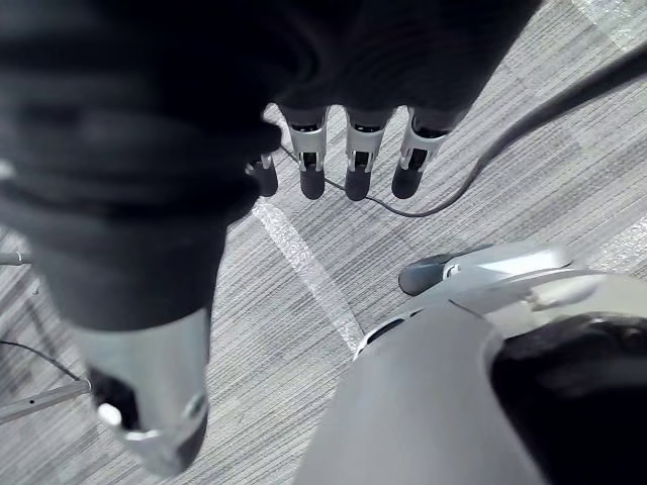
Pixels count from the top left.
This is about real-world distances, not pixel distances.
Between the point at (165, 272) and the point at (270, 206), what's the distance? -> 61.9cm
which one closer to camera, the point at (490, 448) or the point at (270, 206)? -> the point at (490, 448)
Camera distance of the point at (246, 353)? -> 67.5cm
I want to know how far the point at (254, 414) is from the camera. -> 66.5cm
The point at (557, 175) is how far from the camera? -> 53.2cm
